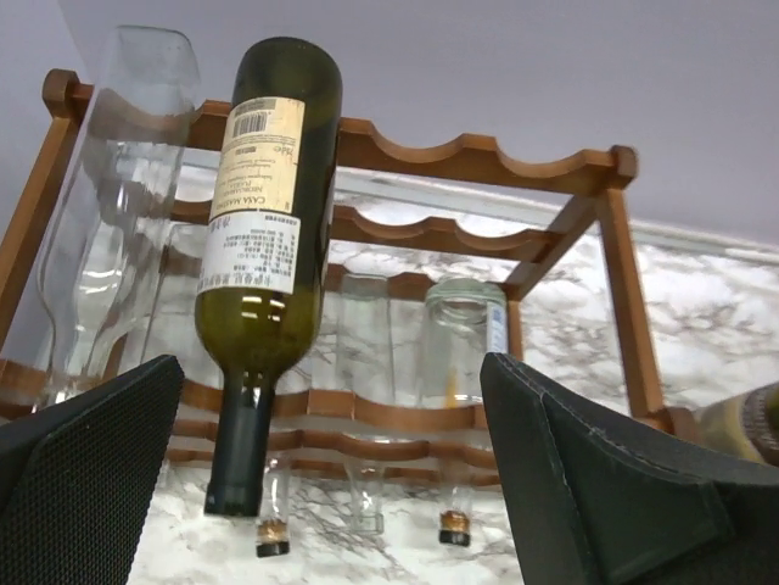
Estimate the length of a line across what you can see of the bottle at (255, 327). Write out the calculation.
Real size ~ 28.8 cm
Endpoints: (235, 516), (288, 38)
Size in the image = sqrt((288 - 235)**2 + (516 - 38)**2) = 481 px
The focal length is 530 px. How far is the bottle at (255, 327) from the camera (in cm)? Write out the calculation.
Distance from the camera = focal length * real size / size in the image = 530 * 28.8 / 481 = 31.7 cm
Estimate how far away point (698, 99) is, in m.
0.551
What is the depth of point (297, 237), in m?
0.299
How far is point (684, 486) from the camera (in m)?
0.063
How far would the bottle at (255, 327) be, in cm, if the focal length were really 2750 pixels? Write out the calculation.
Distance from the camera = focal length * real size / size in the image = 2750 * 28.8 / 481 = 164.7 cm
